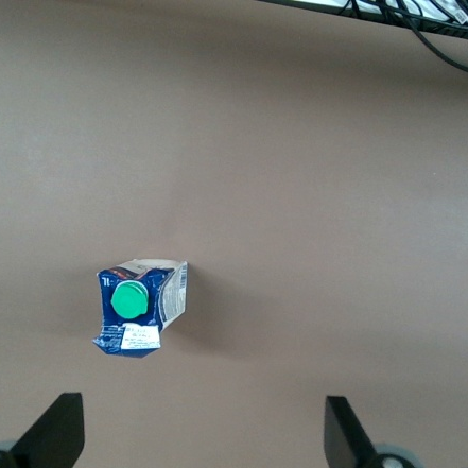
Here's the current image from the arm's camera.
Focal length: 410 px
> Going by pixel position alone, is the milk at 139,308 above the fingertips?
yes
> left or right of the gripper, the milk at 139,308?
left
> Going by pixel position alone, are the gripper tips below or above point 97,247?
below
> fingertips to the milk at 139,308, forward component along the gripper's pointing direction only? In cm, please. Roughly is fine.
20 cm
